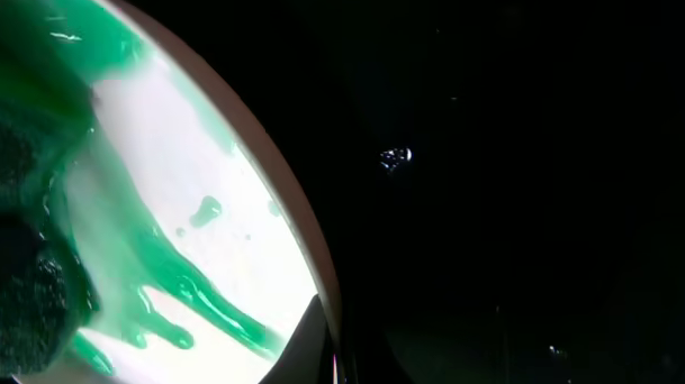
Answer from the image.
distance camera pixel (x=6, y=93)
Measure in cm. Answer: 10.3 cm.
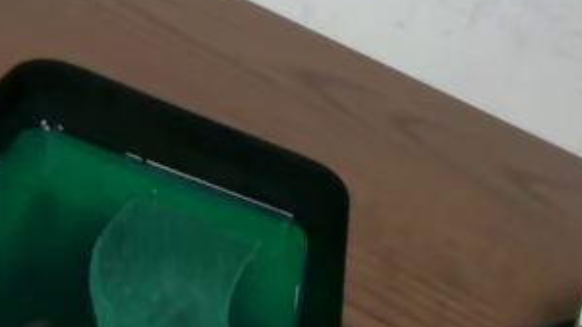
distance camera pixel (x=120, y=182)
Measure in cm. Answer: 34.1 cm.
